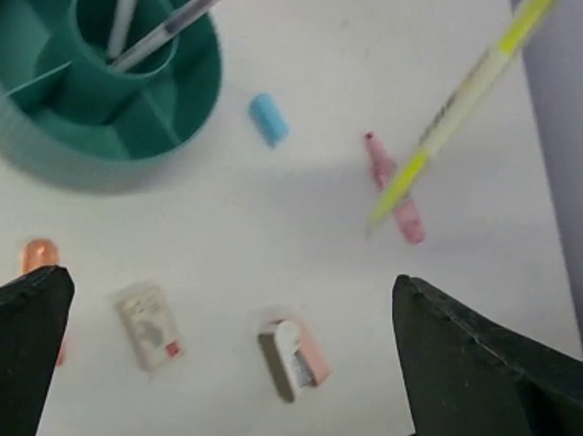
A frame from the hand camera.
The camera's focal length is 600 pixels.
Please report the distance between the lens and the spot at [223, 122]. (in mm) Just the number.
495
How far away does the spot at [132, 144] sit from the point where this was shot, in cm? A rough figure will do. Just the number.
40
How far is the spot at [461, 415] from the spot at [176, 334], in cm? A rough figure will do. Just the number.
35
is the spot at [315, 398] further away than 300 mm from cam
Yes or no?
yes
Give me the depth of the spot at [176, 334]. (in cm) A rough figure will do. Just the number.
43
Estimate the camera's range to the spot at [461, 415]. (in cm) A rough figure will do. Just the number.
10
